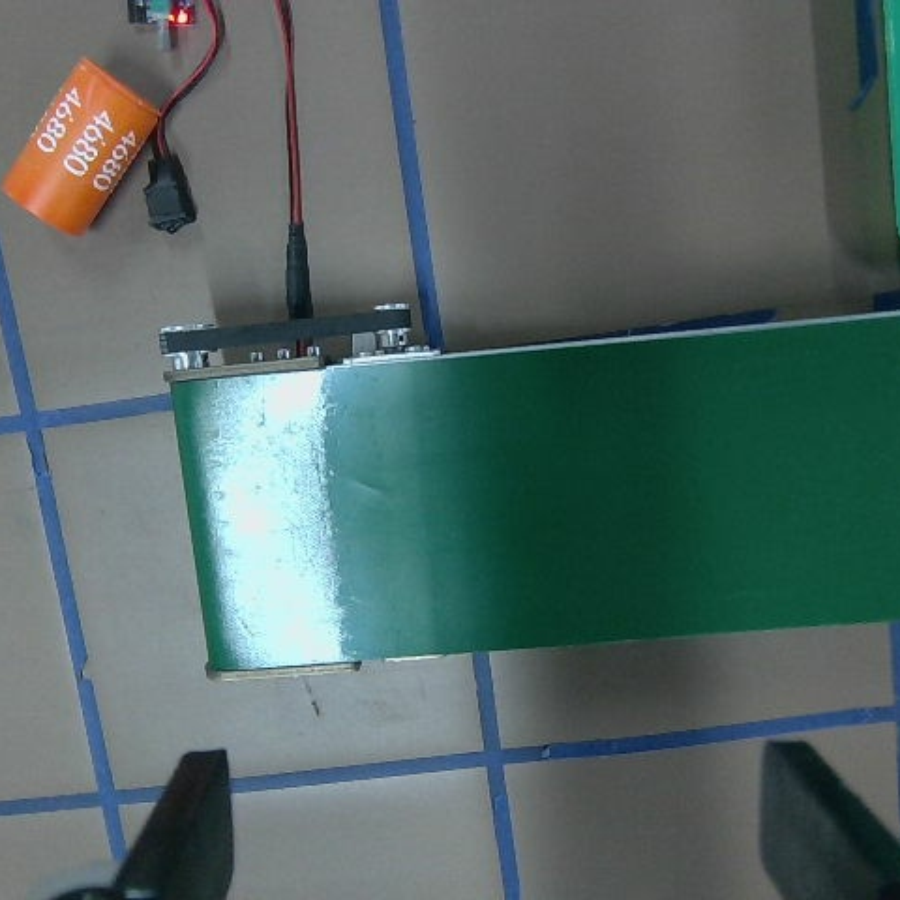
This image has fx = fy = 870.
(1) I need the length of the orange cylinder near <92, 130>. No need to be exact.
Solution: 0.08 m
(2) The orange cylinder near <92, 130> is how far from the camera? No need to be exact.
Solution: 0.44 m
